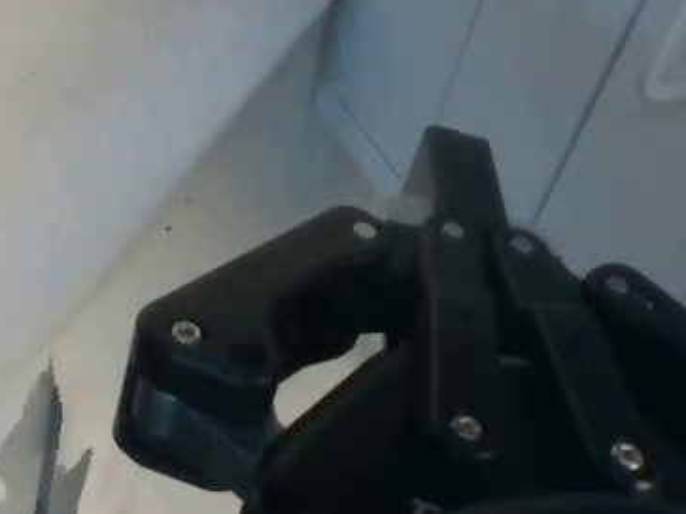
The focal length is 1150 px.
real distance the spot at pixel x=19, y=397 to the spot at pixel x=174, y=492 - 17.5 centimetres
farther from lens, the spot at pixel x=618, y=254 or the spot at pixel x=405, y=142 - the spot at pixel x=405, y=142
the spot at pixel x=545, y=106 observed depth - 43.6 centimetres
the spot at pixel x=174, y=492 depth from viewpoint - 76.7 centimetres
